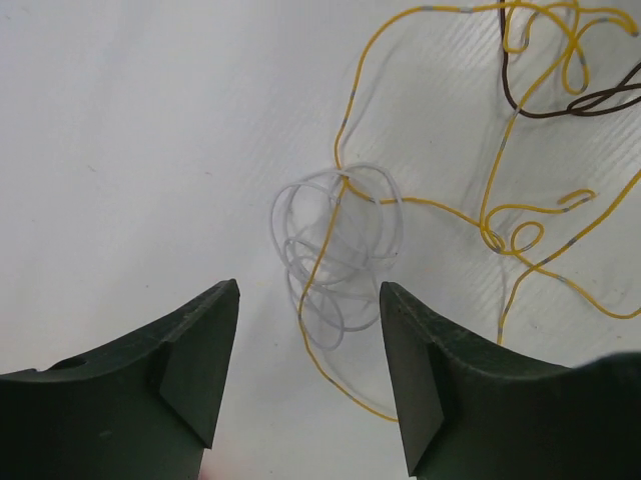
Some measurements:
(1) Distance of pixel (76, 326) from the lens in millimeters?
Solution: about 264mm
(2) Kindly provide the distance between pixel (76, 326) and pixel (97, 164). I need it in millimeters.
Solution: about 113mm
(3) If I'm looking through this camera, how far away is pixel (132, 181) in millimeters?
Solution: about 229mm
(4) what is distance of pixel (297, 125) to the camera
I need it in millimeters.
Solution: about 196mm
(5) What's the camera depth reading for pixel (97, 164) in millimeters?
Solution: about 233mm
